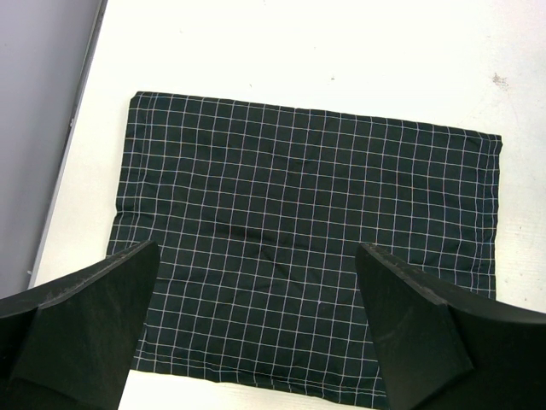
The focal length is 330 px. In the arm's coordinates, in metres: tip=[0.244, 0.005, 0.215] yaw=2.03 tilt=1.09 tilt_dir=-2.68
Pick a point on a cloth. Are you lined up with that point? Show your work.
Cloth: at (258, 198)
Where the gripper would land if lowered vertically: (264, 267)
Error right in the image ≈ -0.007 m
Error up in the image ≈ 0.072 m
Image right, in the arm's axes = (cos(yaw), sin(yaw)) = (cos(2.03), sin(2.03)) = (-0.443, 0.896)
Image up, in the arm's axes = (-sin(yaw), cos(yaw)) = (-0.896, -0.443)
Move = error right · image right + error up · image up = -0.007 · (-0.443, 0.896) + 0.072 · (-0.896, -0.443) = (-0.061, -0.038) m
New position = tip + move = (0.244, 0.005) + (-0.061, -0.038) = (0.183, -0.033) m
Distance to move = √((-0.061)² + (-0.038)²) = 0.072 m
Lined up (within 0.02 m)? 0.072 ≥ 0.02, so no
